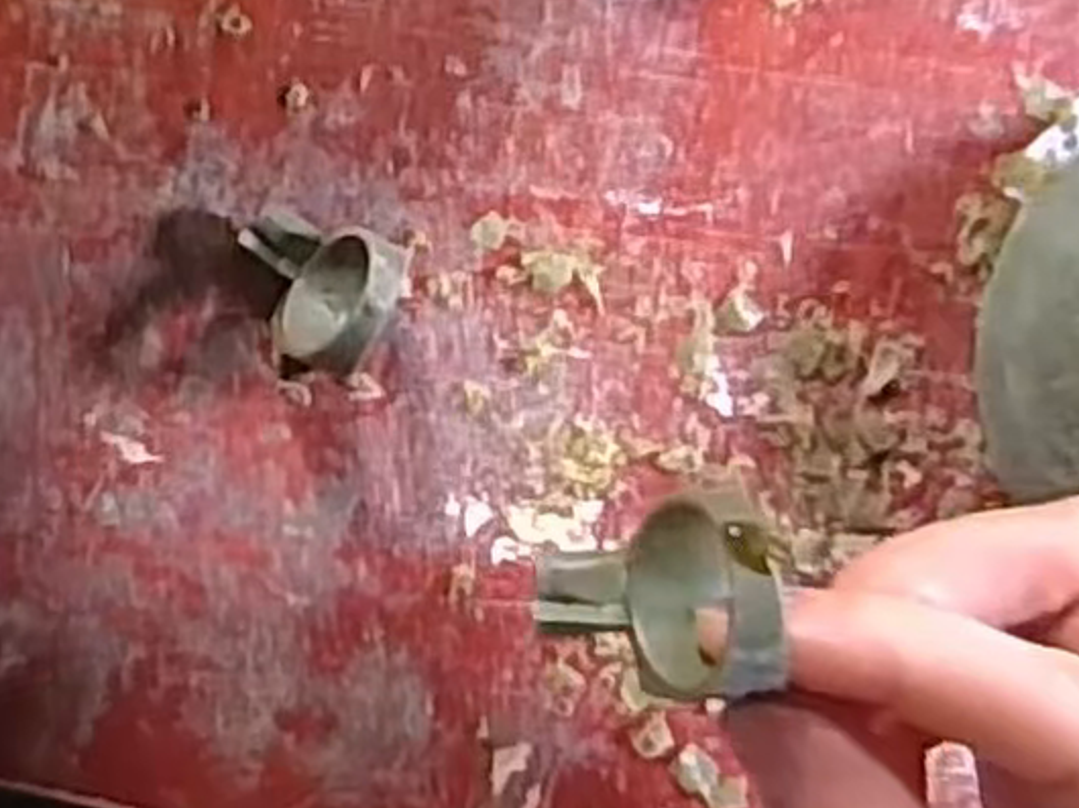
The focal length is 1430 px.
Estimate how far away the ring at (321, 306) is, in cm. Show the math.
Endpoints: (243, 253), (408, 253)
True size ≈ 2.9 cm
Size in the image = 408 - 243 = 165 px
Depth = focal length * true size / size in the image = 1430 * 2.9 / 165 = 25.1 cm
